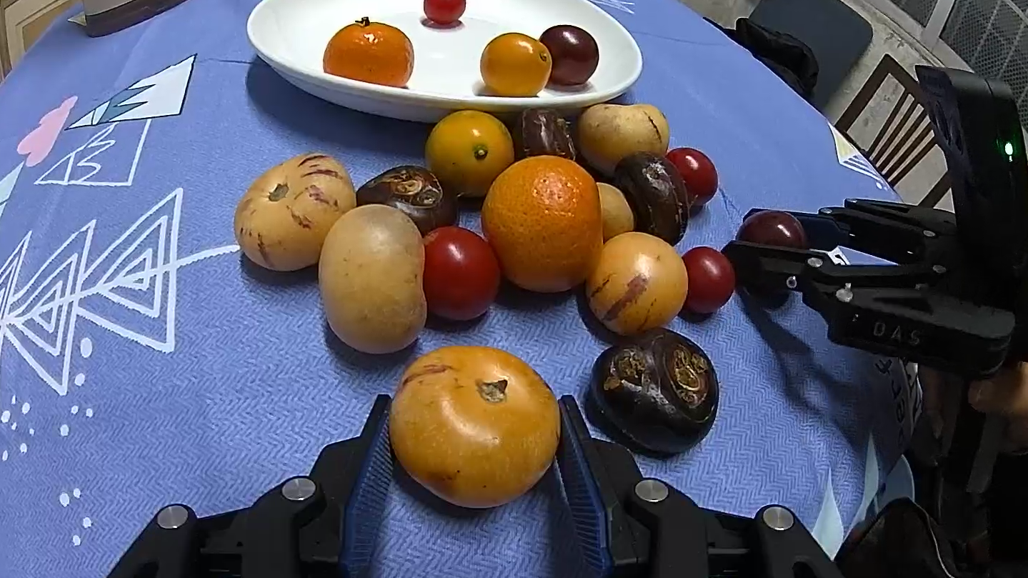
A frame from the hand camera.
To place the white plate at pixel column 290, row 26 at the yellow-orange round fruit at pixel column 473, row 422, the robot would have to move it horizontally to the right in the image.
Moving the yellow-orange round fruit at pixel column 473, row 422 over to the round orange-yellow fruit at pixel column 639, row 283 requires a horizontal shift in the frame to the right.
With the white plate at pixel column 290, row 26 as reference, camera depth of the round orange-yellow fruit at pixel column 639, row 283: closer.
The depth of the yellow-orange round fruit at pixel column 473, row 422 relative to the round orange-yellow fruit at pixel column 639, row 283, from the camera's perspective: closer.
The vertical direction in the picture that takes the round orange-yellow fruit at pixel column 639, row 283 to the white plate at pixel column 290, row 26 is up.
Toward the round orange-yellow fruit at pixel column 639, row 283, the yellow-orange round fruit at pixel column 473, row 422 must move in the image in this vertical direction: up.
